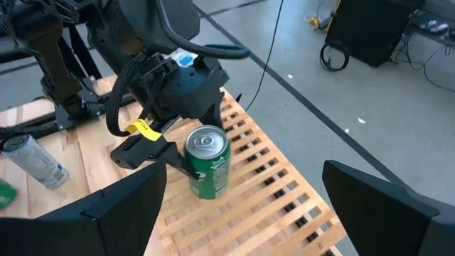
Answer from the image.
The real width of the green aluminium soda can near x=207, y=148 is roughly 5.4 centimeters.
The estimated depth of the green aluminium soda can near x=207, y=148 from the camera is 30.0 centimeters.
